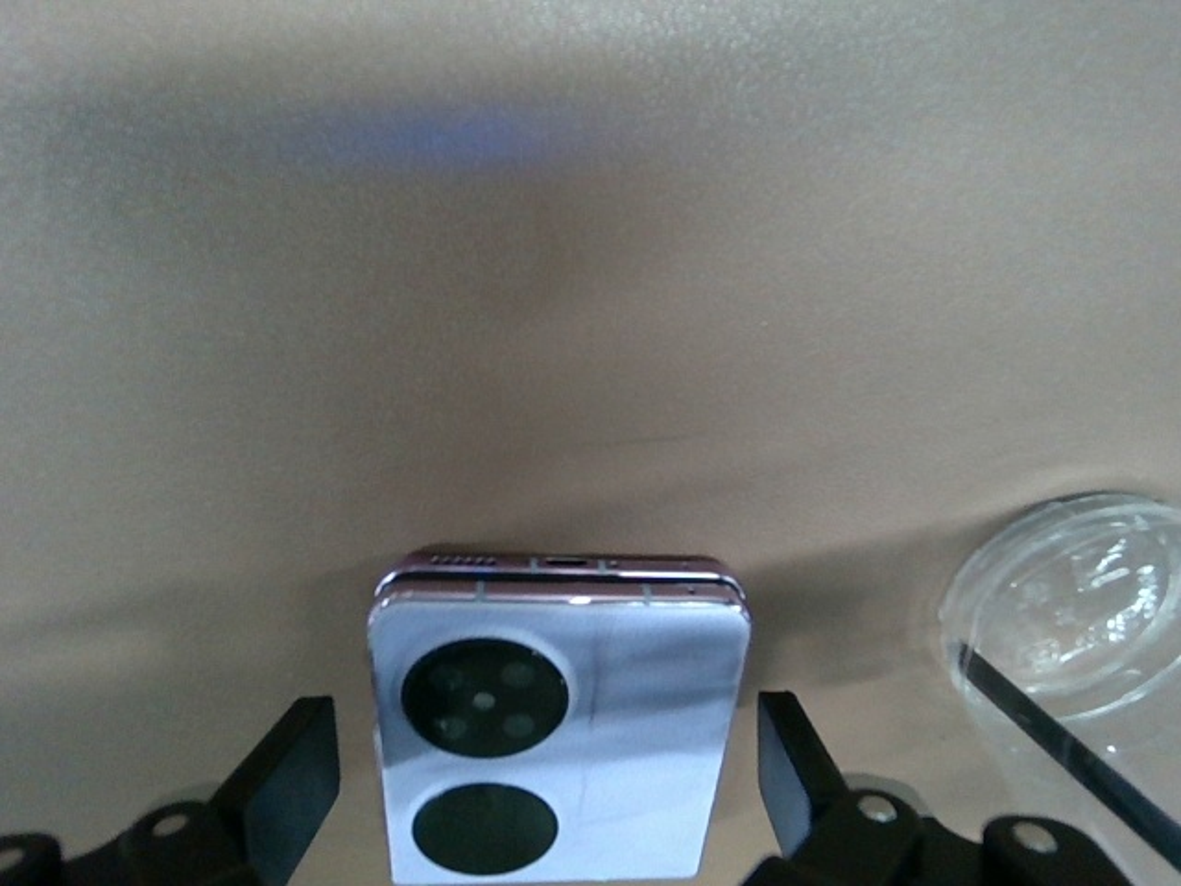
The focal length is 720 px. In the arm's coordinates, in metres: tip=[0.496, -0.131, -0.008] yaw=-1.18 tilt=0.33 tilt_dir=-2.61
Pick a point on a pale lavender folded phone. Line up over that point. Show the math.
Pale lavender folded phone: at (558, 730)
Spot straight below the gripper: (547, 705)
Error right in the picture ≈ 0.002 m
Error up in the picture ≈ 0.003 m
Picture right, in the arm's axes = (cos(yaw), sin(yaw)) = (cos(-1.18), sin(-1.18)) = (0.381, -0.925)
Picture up, in the arm's axes = (-sin(yaw), cos(yaw)) = (0.925, 0.381)
Move = error right × picture right + error up × picture up = 0.002 × (0.381, -0.925) + 0.003 × (0.925, 0.381) = (0.004, -0.001) m
Target = tip + move = (0.496, -0.131) + (0.004, -0.001) = (0.500, -0.132) m
Distance to move = √(0.004² + (-0.001)²) = 0.004 m
Lined up before the move (within 0.02 m)? 0.004 < 0.02, so yes
